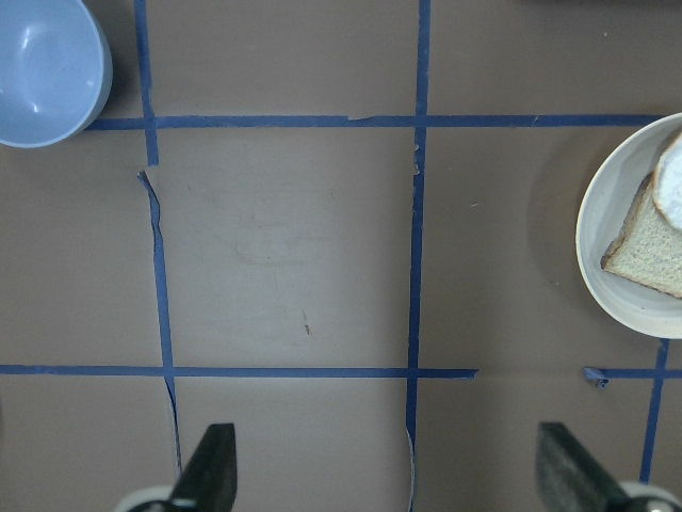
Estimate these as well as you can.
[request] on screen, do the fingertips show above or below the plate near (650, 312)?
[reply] In the image, the fingertips are below the plate near (650, 312).
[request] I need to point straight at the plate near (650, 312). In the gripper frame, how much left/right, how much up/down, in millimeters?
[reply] You'd move 270 mm right and 27 mm down.
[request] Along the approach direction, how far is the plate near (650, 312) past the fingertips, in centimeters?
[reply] 30.0 cm along the approach axis.
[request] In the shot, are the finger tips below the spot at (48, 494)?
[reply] No.
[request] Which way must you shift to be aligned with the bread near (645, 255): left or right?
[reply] My answer: right.
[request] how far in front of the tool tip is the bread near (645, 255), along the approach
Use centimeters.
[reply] 28.5 cm forward.
